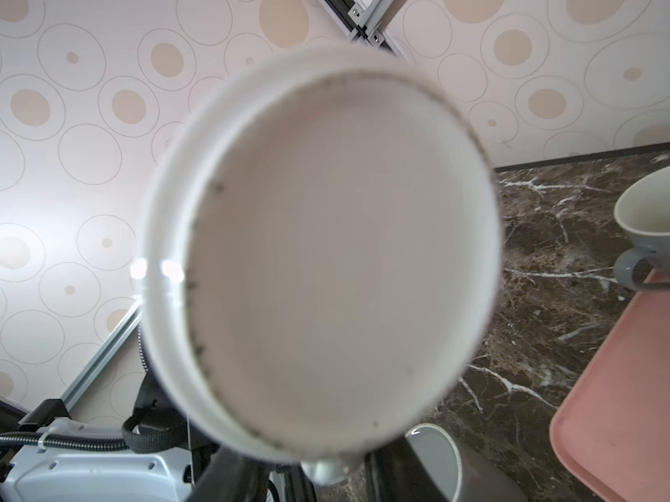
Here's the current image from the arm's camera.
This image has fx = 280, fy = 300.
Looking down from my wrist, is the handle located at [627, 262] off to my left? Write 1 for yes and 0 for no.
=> 0
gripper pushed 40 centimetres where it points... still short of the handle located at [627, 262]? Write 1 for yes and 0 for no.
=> 0
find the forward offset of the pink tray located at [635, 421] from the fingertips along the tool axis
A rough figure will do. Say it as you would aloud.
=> Ten centimetres
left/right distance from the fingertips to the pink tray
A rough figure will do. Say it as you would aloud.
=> Right by twenty-nine centimetres
